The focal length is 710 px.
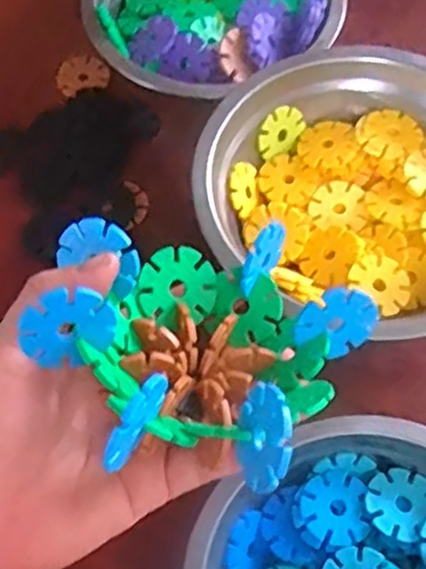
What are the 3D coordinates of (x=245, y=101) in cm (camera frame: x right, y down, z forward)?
(1.7, -9.5, 37.4)

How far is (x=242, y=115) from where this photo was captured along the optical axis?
1.228ft

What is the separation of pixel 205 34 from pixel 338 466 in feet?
0.819

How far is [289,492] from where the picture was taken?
1.009 ft

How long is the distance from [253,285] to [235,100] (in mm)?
134

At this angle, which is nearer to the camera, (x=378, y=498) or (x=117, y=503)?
(x=117, y=503)

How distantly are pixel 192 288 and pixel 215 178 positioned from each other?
0.101 metres

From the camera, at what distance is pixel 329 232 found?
370 mm

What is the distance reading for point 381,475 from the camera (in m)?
0.307

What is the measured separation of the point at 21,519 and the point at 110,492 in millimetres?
33

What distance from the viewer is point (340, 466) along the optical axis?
0.308m

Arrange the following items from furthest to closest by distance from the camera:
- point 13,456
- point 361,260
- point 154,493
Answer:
1. point 361,260
2. point 154,493
3. point 13,456

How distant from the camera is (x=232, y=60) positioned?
15.42 inches

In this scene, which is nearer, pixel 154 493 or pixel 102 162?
pixel 154 493

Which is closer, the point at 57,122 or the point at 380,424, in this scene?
the point at 380,424

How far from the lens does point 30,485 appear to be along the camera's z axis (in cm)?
23.5

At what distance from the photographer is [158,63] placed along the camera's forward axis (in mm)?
404

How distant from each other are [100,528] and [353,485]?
118 mm

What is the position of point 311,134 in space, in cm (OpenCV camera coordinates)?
(5.4, -8.2, 40.0)

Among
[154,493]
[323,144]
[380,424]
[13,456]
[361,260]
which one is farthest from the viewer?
[323,144]

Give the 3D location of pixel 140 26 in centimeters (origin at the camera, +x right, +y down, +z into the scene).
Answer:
(-4.3, -15.0, 42.3)

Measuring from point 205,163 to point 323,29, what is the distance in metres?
0.111

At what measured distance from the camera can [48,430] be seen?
0.240m
